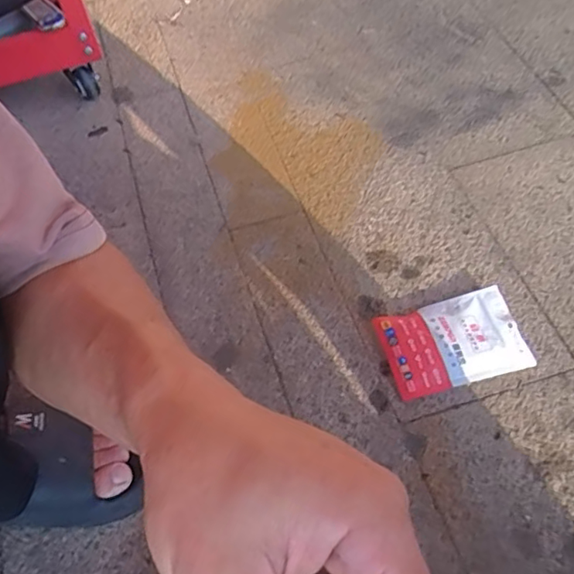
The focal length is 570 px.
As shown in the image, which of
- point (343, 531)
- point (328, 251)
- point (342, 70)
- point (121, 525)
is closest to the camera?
point (343, 531)

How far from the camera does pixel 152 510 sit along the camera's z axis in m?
0.176

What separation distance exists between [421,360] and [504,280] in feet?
0.477

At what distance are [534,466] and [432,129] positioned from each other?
17.99 inches

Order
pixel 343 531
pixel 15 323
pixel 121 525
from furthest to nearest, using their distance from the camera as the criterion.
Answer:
pixel 121 525 > pixel 15 323 > pixel 343 531

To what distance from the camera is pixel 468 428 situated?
558 mm

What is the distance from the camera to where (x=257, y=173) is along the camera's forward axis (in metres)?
0.755

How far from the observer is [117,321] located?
0.812ft

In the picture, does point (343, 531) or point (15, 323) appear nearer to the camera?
point (343, 531)

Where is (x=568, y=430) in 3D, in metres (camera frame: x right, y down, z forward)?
(0.271, 0.139, 0.552)

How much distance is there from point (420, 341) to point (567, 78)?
19.53 inches

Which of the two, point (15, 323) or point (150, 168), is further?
point (150, 168)

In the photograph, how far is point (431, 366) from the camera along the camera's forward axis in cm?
58.7

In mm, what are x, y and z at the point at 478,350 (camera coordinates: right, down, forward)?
(199, 66, 595)

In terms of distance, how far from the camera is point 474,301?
625 millimetres

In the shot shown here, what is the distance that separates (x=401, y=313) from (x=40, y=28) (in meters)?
0.582

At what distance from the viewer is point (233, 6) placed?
955 mm

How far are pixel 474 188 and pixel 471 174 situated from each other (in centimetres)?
2.3

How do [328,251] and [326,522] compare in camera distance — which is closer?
[326,522]

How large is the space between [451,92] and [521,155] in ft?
0.464

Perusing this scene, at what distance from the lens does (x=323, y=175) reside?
2.462ft

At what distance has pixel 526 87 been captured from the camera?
82.2 cm

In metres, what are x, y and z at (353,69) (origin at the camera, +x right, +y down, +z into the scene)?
(0.097, -0.321, 0.855)
